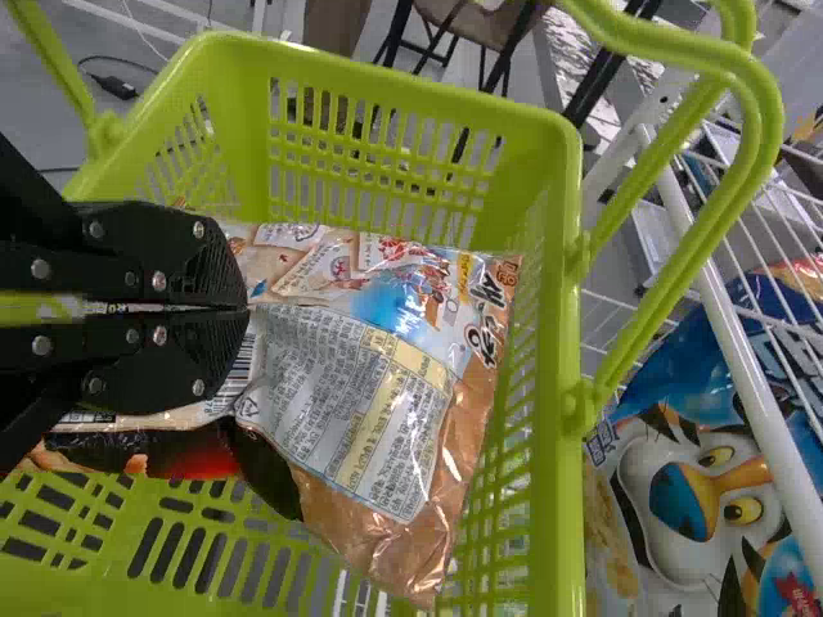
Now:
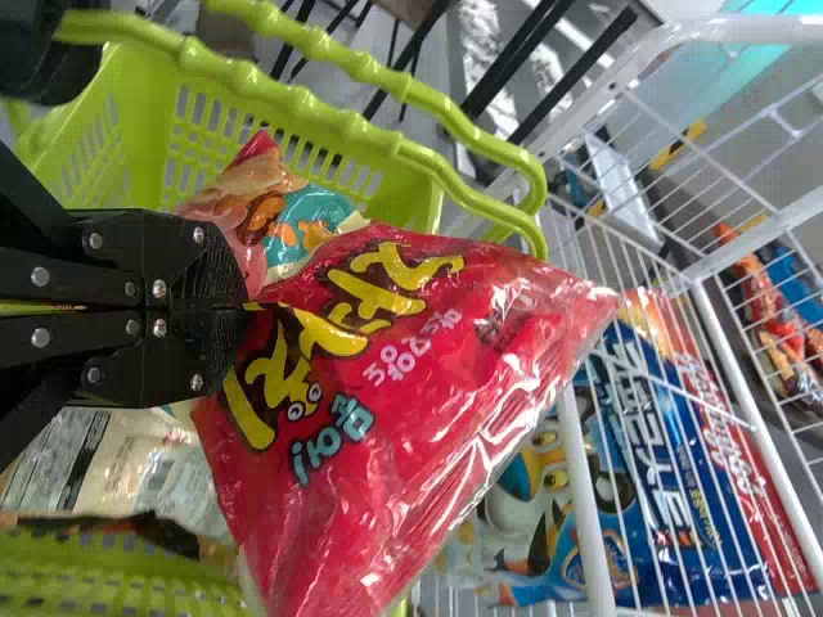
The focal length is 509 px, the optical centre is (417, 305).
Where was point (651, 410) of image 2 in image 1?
out of view
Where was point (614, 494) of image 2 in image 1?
out of view
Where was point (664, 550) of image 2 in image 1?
out of view
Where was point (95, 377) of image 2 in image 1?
on the gripper
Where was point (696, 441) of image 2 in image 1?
out of view
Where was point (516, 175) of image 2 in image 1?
[634, 132]
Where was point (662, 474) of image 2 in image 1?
out of view
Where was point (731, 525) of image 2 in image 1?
out of view
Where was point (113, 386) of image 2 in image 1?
on the gripper
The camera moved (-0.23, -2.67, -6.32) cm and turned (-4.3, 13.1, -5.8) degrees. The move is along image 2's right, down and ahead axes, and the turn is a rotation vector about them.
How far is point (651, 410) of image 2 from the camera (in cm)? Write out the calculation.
Match in image 1: out of view, so can't triangulate
Estimated depth ~ 43.1 cm
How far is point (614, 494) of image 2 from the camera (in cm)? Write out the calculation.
Match in image 1: out of view, so can't triangulate
Estimated depth ~ 40.8 cm
